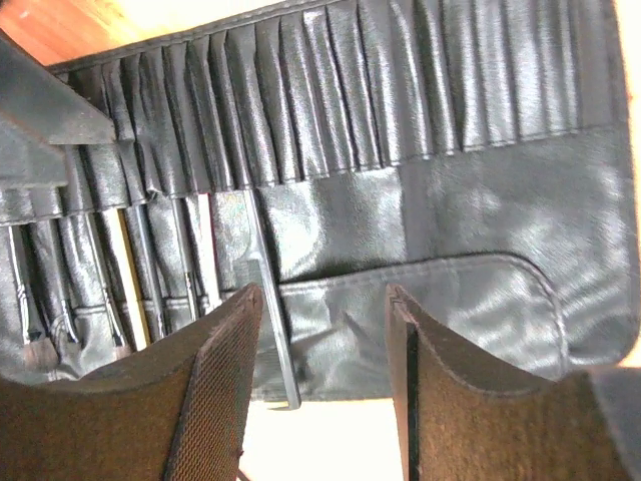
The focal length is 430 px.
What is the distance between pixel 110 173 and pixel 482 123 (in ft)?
0.705

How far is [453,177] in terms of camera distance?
0.727ft

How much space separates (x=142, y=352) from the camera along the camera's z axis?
0.089m

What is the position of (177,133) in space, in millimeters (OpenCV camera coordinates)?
(-81, -61, 250)

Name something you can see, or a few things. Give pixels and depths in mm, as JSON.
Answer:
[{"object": "thin black brush", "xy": [273, 302], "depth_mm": 255}]

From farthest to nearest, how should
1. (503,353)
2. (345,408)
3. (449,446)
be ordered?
(345,408), (503,353), (449,446)

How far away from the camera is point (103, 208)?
270 mm

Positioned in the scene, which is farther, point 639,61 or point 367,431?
point 367,431

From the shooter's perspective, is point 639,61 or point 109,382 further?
point 639,61

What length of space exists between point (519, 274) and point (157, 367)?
200 mm

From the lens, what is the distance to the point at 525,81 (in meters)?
0.203

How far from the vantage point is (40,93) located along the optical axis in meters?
0.237

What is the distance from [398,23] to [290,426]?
0.245m

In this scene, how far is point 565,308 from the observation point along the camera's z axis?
0.731 ft

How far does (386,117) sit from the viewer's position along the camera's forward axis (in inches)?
8.66

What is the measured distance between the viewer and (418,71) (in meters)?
0.212

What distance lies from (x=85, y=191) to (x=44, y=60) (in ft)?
0.269

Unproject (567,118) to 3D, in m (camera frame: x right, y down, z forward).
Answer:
(0.121, -0.059, 0.203)
